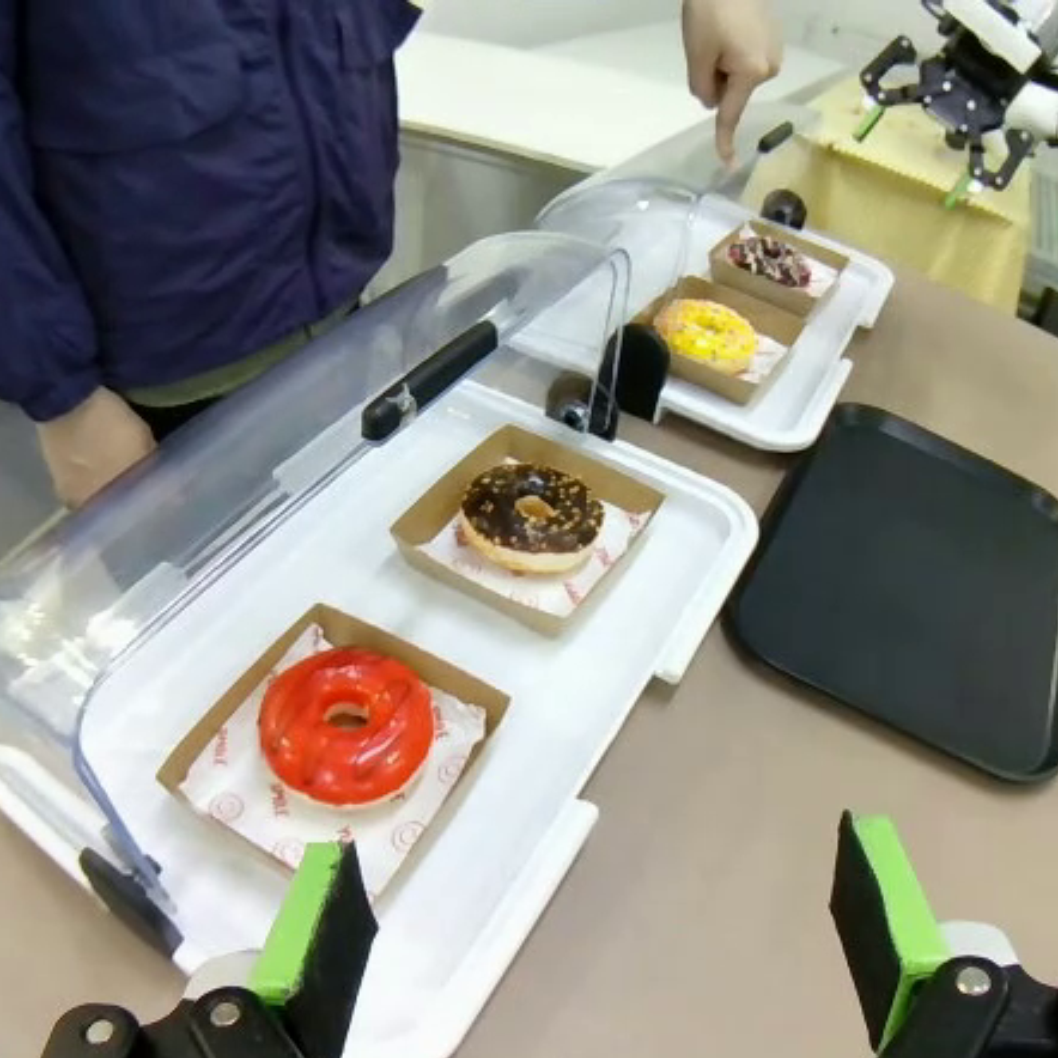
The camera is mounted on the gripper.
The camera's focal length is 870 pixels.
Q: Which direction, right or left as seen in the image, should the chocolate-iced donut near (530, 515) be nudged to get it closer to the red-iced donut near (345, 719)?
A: Left
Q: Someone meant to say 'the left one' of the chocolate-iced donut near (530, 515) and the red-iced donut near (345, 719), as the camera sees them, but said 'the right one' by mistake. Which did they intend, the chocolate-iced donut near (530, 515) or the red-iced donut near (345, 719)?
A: The red-iced donut
